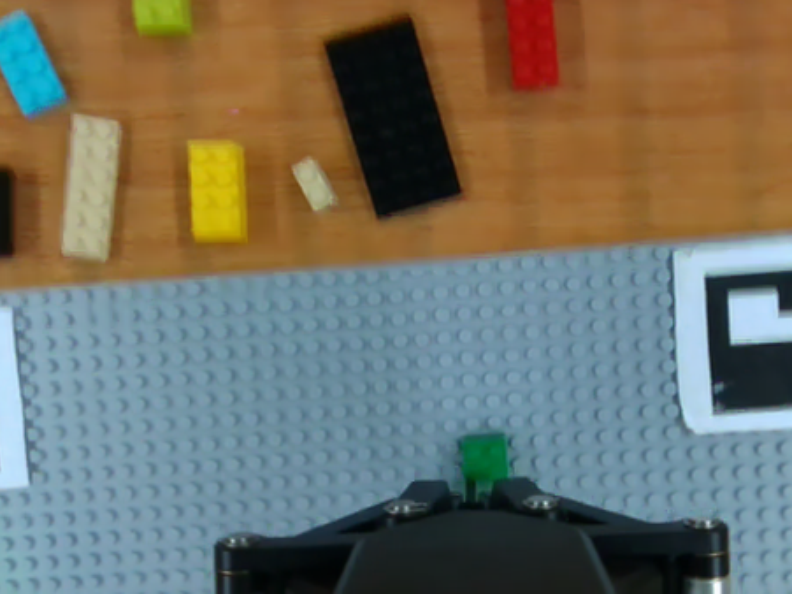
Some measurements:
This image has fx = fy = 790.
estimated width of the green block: 1.7 cm
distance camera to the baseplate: 28.7 cm
